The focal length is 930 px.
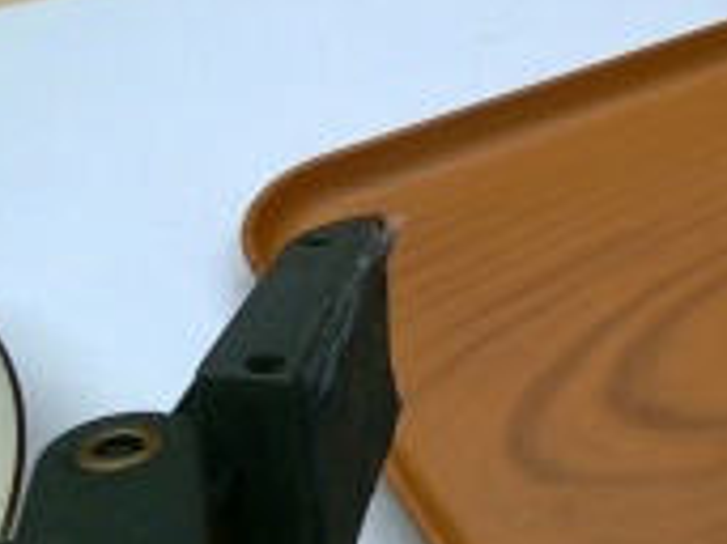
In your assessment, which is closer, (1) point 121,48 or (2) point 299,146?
(2) point 299,146

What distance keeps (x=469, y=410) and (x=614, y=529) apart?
0.044m

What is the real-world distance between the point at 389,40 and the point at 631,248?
0.502ft

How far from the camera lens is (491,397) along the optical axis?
211 millimetres

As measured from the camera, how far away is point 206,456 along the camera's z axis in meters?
0.081

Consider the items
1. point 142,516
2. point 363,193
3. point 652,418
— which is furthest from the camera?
point 363,193

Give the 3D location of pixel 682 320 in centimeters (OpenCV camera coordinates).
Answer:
(8.0, 1.2, 22.1)

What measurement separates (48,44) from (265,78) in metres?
0.095

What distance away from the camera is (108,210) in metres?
0.292

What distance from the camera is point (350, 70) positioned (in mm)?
341

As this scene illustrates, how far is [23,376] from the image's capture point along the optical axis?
242 mm

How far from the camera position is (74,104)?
0.344 m

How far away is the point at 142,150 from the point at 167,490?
0.257 meters

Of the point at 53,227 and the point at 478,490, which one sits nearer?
the point at 478,490

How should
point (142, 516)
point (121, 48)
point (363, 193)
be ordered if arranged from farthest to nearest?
1. point (121, 48)
2. point (363, 193)
3. point (142, 516)

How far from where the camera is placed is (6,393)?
0.647ft

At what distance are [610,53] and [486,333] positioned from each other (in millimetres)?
155

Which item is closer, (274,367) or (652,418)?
(274,367)

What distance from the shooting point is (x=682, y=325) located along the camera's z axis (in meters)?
0.220

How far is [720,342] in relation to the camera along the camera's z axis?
8.40 inches

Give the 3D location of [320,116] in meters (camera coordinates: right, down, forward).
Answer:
(-0.013, -0.052, 0.320)

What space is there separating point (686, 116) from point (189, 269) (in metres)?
0.162

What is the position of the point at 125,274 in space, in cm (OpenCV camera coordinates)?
(-6.2, 0.1, 26.7)
